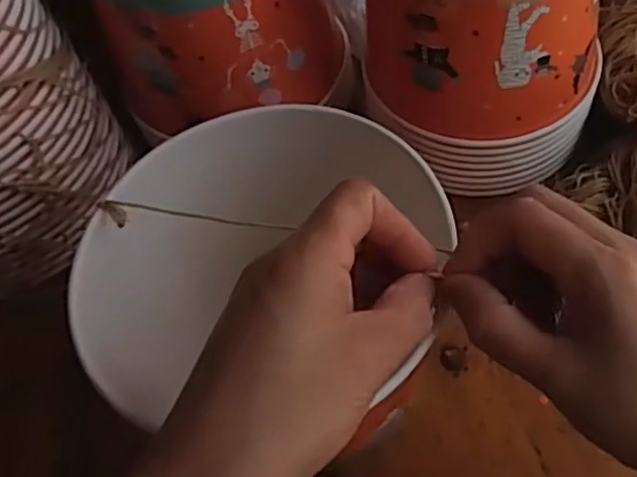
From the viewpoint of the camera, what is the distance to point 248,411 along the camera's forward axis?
0.676 feet

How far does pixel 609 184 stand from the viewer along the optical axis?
39.5 cm

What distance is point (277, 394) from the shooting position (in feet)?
0.688

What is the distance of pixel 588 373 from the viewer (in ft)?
0.738

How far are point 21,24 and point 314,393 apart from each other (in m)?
0.274

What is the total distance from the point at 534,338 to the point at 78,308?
0.186m

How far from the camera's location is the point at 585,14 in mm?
344

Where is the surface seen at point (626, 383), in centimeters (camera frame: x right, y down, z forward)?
(10.7, 5.0, 21.9)

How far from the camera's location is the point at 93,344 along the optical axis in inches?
11.46

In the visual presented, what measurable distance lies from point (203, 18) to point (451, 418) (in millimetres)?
268

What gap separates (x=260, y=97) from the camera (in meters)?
0.431

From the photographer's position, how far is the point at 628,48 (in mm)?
408

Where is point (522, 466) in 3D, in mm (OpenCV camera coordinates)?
(113, 123, 358)

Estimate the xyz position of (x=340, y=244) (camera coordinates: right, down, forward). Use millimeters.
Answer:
(9, 1, 232)

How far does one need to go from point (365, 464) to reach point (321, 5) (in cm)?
29.2

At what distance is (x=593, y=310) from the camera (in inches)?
8.74
